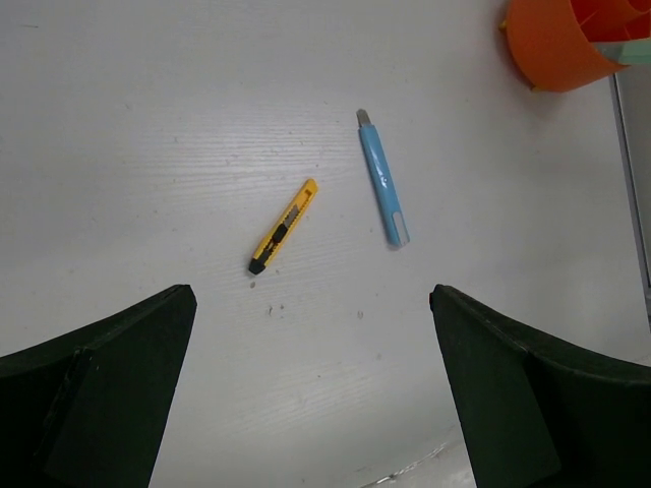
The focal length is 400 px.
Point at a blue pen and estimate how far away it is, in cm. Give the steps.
Location: (382, 177)
Endpoints: (361, 110), (400, 246)
Size in pixels = √((400 − 361)² + (246 − 110)²) = 141 px
True size ≈ 14.1 cm
Distance = focal length × true size / size in pixels = 400 × 14.1 / 141 = 40.0 cm
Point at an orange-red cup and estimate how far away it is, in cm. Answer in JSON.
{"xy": [559, 41], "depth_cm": 42.0}
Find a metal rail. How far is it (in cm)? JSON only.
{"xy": [626, 154], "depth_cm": 60.8}
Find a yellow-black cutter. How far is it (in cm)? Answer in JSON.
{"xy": [283, 226], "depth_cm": 34.8}
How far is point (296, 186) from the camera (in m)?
0.36
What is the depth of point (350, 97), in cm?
39.4
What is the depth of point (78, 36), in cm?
29.9
